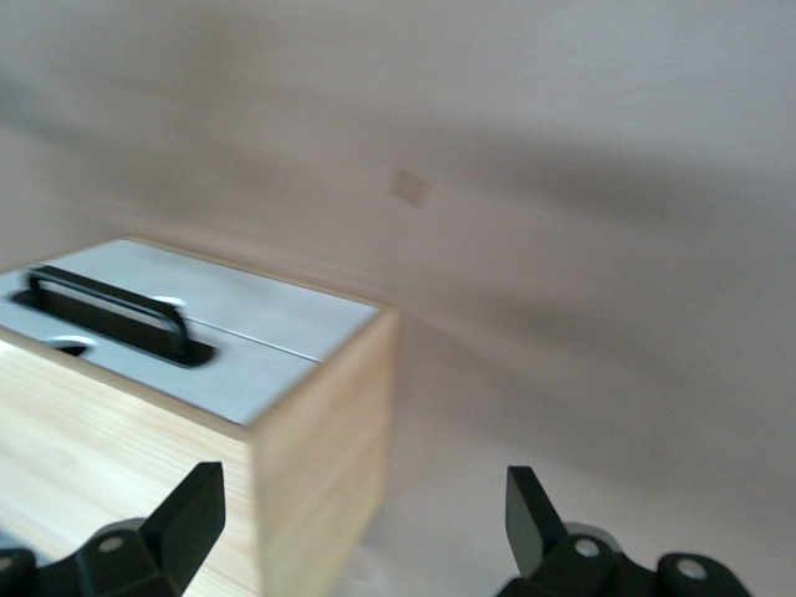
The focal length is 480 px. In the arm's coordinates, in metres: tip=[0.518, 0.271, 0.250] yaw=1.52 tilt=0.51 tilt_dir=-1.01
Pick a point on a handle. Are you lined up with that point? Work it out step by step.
Handle: pixel (172, 323)
Spot straight below the gripper: (519, 259)
Error right in the picture ≈ -0.220 m
Error up in the picture ≈ -0.032 m
Picture right, in the arm's axes = (cos(yaw), sin(yaw)) = (cos(1.52), sin(1.52)) = (0.051, 0.999)
Picture up, in the arm's axes = (-sin(yaw), cos(yaw)) = (-0.999, 0.051)
Move = error right * picture right + error up * picture up = -0.220 * (0.051, 0.999) + (-0.032) * (-0.999, 0.051) = (0.021, -0.221) m
Target = tip + move = (0.518, 0.271) + (0.021, -0.221) = (0.539, 0.050) m
Length of the move = sqrt(0.021^2 + (-0.221)^2) = 0.222 m
Lined up (within 0.02 m)? 0.222 >= 0.02, so no
